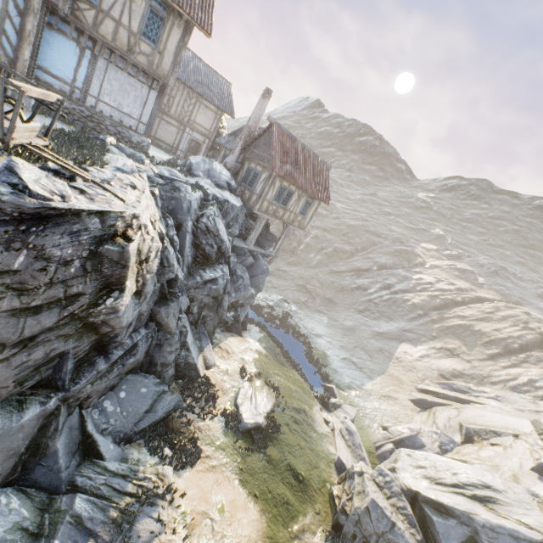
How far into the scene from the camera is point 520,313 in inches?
1547

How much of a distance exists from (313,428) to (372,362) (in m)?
14.4

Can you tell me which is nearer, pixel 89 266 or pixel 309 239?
pixel 89 266

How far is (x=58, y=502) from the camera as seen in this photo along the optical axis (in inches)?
258

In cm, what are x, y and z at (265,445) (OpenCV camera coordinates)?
(-25, 785, 1229)

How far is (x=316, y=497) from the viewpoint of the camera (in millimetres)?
12102

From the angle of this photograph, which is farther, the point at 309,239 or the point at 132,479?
the point at 309,239

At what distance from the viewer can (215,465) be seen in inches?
406

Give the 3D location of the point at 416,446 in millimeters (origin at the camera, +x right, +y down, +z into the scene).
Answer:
(9241, 11192, 17344)

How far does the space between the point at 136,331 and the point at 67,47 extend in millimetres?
13162

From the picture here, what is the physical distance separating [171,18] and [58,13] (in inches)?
183

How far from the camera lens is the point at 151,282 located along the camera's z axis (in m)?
8.30

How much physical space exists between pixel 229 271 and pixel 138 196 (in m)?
9.97

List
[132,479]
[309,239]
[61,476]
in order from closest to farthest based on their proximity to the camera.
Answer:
1. [61,476]
2. [132,479]
3. [309,239]

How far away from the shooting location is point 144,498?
7.57m

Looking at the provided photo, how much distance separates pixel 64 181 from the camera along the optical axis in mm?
5344

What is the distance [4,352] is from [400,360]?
32.0 m

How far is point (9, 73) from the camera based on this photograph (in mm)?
5469

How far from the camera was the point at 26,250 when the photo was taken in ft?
14.9

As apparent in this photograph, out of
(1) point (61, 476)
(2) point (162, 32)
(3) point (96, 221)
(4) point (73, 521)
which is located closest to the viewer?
(3) point (96, 221)

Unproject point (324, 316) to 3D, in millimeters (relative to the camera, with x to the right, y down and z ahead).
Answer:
(6628, 5568, 33938)

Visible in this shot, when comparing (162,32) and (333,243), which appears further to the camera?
(333,243)

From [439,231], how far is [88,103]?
7588 cm
